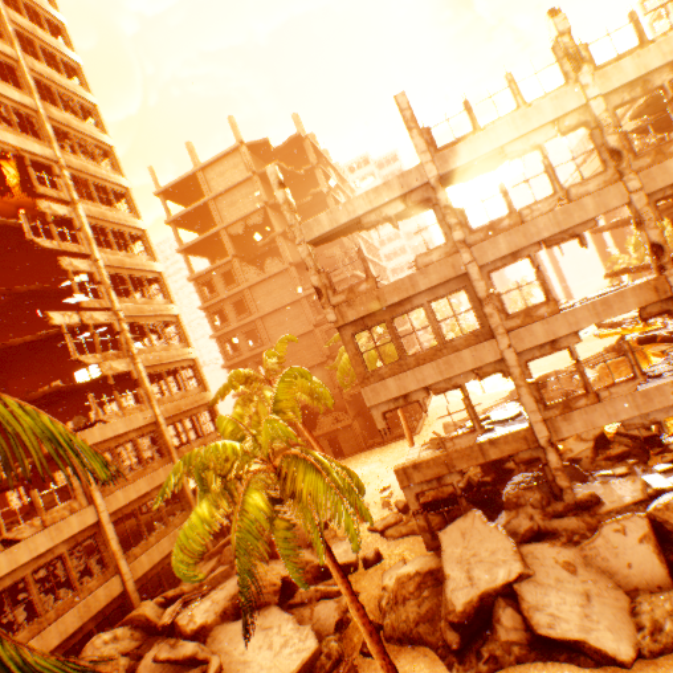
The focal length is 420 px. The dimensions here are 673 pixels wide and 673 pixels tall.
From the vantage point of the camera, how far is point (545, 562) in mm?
11407

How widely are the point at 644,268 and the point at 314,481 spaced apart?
62.1 ft

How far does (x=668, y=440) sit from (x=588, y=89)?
1279cm

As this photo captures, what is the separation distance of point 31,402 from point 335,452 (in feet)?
88.9

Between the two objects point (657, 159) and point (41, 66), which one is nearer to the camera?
point (657, 159)

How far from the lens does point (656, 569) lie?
10.1 meters

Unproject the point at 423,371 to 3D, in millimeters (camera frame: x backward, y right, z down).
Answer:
(-14174, 2955, 1179)

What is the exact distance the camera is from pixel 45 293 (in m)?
24.6

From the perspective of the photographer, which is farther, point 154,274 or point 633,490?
point 154,274

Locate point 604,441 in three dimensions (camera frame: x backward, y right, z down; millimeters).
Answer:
(-16844, 10941, 4279)

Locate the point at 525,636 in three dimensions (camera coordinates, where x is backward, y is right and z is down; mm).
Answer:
(-10182, 4629, 7320)

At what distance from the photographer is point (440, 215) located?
1380cm

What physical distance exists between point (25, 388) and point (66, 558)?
2052cm

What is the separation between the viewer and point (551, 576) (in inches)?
431

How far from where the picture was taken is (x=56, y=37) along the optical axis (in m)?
29.3

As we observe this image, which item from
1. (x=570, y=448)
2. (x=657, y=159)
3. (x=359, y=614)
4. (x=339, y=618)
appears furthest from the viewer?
(x=570, y=448)

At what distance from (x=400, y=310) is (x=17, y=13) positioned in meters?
29.5

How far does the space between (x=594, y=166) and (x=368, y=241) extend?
27.0m

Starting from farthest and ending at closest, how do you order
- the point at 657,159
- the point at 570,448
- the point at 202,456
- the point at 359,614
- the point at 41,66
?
the point at 41,66, the point at 570,448, the point at 657,159, the point at 359,614, the point at 202,456

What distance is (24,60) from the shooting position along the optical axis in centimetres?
2410

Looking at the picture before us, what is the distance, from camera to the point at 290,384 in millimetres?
11615

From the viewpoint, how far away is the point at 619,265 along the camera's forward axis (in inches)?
2172

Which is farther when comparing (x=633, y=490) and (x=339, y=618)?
(x=339, y=618)
